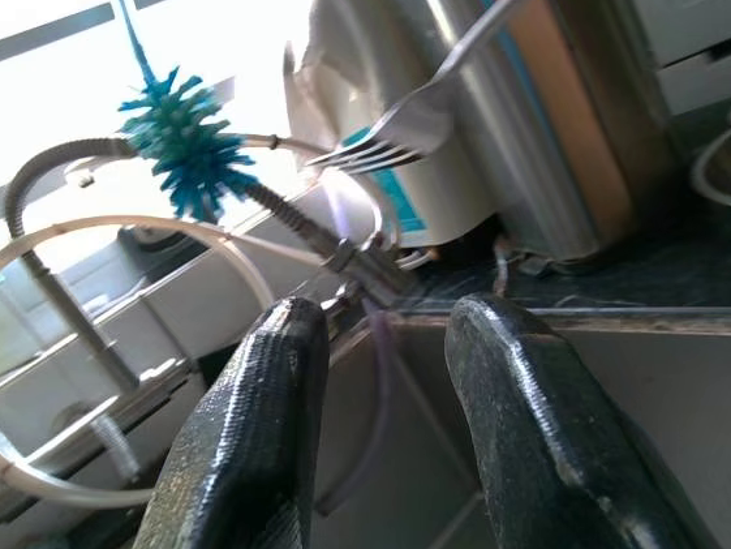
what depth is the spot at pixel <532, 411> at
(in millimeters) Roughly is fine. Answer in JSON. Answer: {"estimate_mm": 65}
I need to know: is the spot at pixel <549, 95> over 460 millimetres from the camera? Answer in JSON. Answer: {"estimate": false}
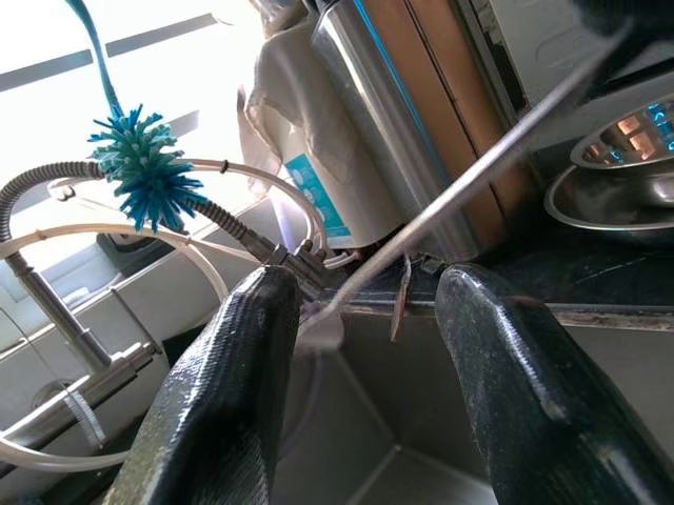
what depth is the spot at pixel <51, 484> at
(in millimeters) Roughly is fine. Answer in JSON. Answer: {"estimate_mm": 371}
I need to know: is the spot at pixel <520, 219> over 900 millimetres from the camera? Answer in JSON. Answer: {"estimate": false}
